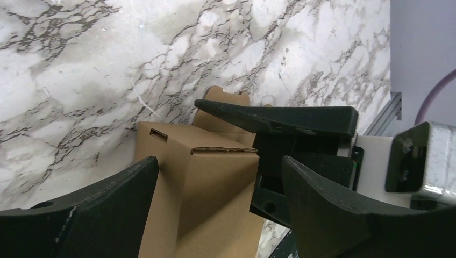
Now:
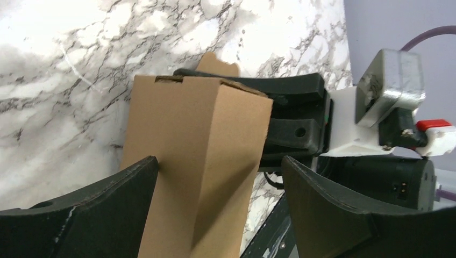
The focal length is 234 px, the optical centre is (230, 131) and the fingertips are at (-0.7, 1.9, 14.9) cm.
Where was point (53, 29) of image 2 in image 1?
[126, 65]
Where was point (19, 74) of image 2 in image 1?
[99, 107]
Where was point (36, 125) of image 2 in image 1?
[110, 148]
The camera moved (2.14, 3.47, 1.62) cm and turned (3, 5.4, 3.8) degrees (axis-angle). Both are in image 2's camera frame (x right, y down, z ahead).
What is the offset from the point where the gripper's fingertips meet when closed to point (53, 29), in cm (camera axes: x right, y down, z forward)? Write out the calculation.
Match in image 1: (126, 65)
Lens distortion: small
Without the rotation = (126, 65) rotated by (-3, -5.4, -3.8) degrees = (96, 83)
Disparity in y = 83 - 29 = 54 px
Pixels from centre = 83 - 131 = -48 px
Depth = (focal length * move down - pixels from centre * move ahead) / disparity = (234 * 3.47 - (-48) * 1.62) / 54 = (811.98 - (-77.76)) / 54 = 889.74 / 54 = 16.5 cm
Right of the camera ~ -12.7 cm
Down from the camera ~ -7.3 cm
Offset = (right, down, depth) - fingertips = (-12.7, -7.3, 16.5) - (-0.7, 1.9, 14.9) = (-12.0, -9.2, 1.6) cm
Between the fingers? no
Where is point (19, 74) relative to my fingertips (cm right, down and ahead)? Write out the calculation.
Match in image 1: (99, 107)
Lens distortion: small
Without the rotation = (99, 107) rotated by (-3, -5.4, -3.8) degrees = (68, 128)
Disparity in y = 128 - 74 = 54 px
Pixels from centre = 128 - 131 = -3 px
Depth = (focal length * move down - pixels from centre * move ahead) / disparity = (234 * 3.47 - (-3) * 1.62) / 54 = (811.98 - (-4.86)) / 54 = 816.84 / 54 = 15.1 cm
Right of the camera ~ -13.8 cm
Down from the camera ~ -3.7 cm
Offset = (right, down, depth) - fingertips = (-13.8, -3.7, 15.1) - (-0.7, 1.9, 14.9) = (-13.1, -5.6, 0.2) cm
Between the fingers? no
